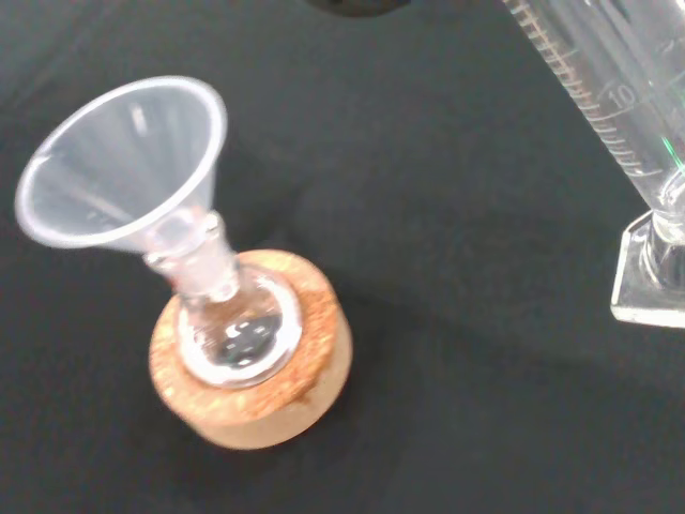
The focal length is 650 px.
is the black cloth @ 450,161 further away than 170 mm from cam yes
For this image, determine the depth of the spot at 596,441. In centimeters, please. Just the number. 24.6
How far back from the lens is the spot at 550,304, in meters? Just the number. 0.281
